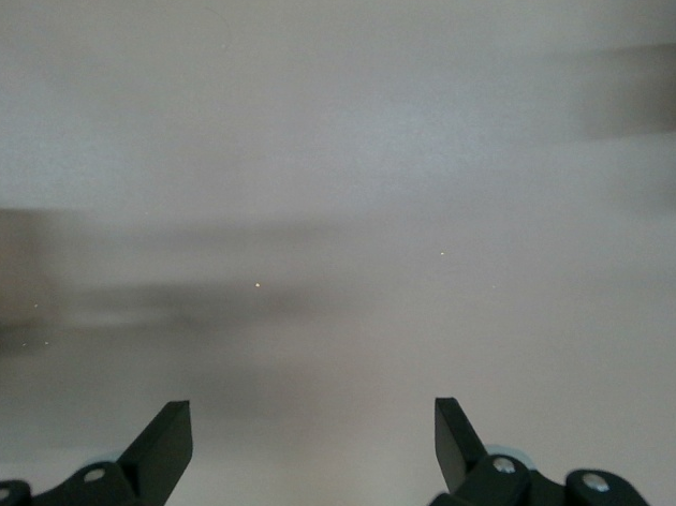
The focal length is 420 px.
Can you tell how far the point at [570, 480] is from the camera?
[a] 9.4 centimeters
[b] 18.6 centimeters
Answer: a
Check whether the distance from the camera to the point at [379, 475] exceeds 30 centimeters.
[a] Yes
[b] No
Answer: a
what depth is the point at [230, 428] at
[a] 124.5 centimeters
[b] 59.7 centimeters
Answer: b
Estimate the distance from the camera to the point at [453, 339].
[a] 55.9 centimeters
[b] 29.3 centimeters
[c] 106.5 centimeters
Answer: a
